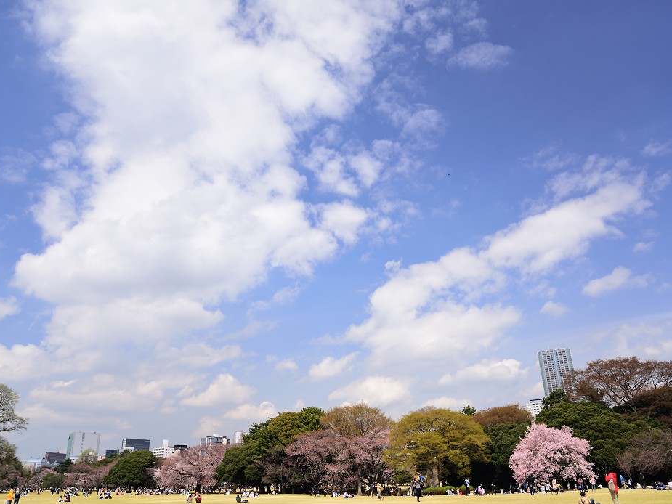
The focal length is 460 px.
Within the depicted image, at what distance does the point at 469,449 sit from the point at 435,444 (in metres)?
5.40

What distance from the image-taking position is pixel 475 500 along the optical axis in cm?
3490

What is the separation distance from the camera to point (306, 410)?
70.9 m

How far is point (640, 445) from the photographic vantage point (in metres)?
45.4

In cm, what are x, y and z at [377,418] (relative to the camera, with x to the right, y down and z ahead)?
(565, 2269, 6265)

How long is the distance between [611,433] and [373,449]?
1047 inches

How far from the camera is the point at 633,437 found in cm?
4731

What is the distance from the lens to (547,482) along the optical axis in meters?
47.0

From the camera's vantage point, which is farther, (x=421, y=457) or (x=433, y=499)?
(x=421, y=457)

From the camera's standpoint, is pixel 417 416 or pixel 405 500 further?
pixel 417 416

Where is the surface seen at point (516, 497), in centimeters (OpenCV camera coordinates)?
(1528, 2081, 3882)

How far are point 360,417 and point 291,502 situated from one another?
80.3 feet

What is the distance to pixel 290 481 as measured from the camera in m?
66.7

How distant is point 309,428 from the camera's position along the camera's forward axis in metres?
68.0

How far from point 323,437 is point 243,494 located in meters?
12.7

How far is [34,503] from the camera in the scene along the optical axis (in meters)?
48.3

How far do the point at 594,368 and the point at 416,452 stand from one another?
29.4m

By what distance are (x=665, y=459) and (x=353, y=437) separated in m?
33.6

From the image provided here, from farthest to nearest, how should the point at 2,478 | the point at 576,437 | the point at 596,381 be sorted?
the point at 2,478 → the point at 596,381 → the point at 576,437

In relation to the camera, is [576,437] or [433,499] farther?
[576,437]

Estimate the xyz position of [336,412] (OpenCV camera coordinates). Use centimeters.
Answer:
(3, 2245, 6437)

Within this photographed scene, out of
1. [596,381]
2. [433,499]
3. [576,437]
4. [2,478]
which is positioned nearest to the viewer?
[433,499]

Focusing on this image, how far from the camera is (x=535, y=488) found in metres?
47.7
